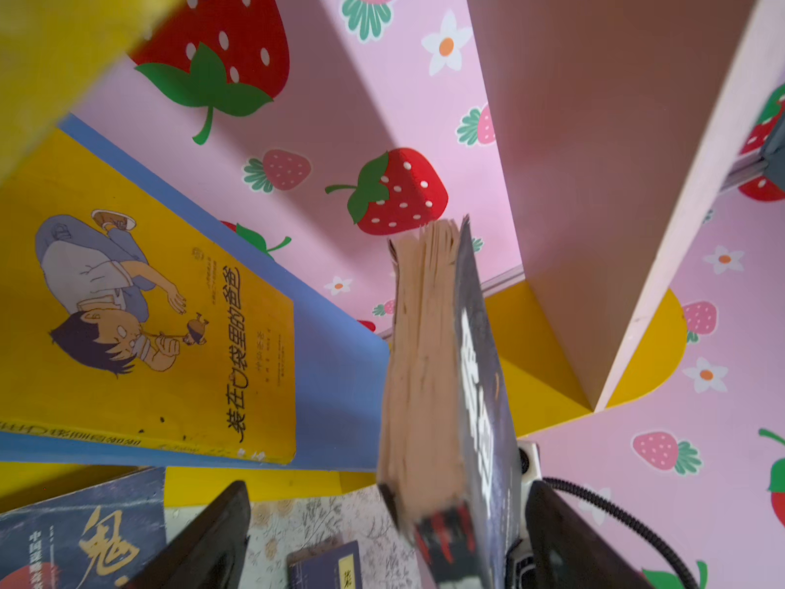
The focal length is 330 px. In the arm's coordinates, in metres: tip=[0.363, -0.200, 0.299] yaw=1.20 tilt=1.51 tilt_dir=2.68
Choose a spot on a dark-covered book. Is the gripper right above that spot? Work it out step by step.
Dark-covered book: pixel (84, 538)
Spot straight below the gripper: below the image
Error right in the image ≈ 0.024 m
Error up in the image ≈ 0.064 m
Image right, in the arm's axes = (cos(yaw), sin(yaw)) = (cos(1.20), sin(1.20)) = (0.362, 0.932)
Image up, in the arm's axes = (-sin(yaw), cos(yaw)) = (-0.932, 0.362)
Move = error right × image right + error up × image up = 0.024 × (0.362, 0.932) + 0.064 × (-0.932, 0.362) = (-0.051, 0.046) m
Goal = tip + move = (0.363, -0.200) + (-0.051, 0.046) = (0.312, -0.154) m
Length of the move = √((-0.051)² + 0.046²) = 0.069 m
Lined up (within 0.02 m)? 0.069 ≥ 0.02, so no
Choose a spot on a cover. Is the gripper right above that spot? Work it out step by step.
Cover: pixel (117, 336)
Spot straight below the gripper: below the image
Error right in the image ≈ -0.065 m
Error up in the image ≈ 0.089 m
Image right, in the arm's axes = (cos(yaw), sin(yaw)) = (cos(1.20), sin(1.20)) = (0.362, 0.932)
Image up, in the arm's axes = (-sin(yaw), cos(yaw)) = (-0.932, 0.362)
Move = error right × image right + error up × image up = -0.065 × (0.362, 0.932) + 0.089 × (-0.932, 0.362) = (-0.106, -0.028) m
Goal = tip + move = (0.363, -0.200) + (-0.106, -0.028) = (0.257, -0.228) m
Length of the move = √((-0.106)² + (-0.028)²) = 0.110 m
Lined up (within 0.02 m)? 0.110 ≥ 0.02, so no
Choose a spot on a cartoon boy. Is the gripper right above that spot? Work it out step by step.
Cartoon boy: pixel (97, 271)
Spot straight below the gripper: below the image
Error right in the image ≈ -0.093 m
Error up in the image ≈ 0.108 m
Image right, in the arm's axes = (cos(yaw), sin(yaw)) = (cos(1.20), sin(1.20)) = (0.362, 0.932)
Image up, in the arm's axes = (-sin(yaw), cos(yaw)) = (-0.932, 0.362)
Move = error right × image right + error up × image up = -0.093 × (0.362, 0.932) + 0.108 × (-0.932, 0.362) = (-0.134, -0.048) m
Goal = tip + move = (0.363, -0.200) + (-0.134, -0.048) = (0.229, -0.248) m
Length of the move = √((-0.134)² + (-0.048)²) = 0.142 m
Lined up (within 0.02 m)? 0.142 ≥ 0.02, so no
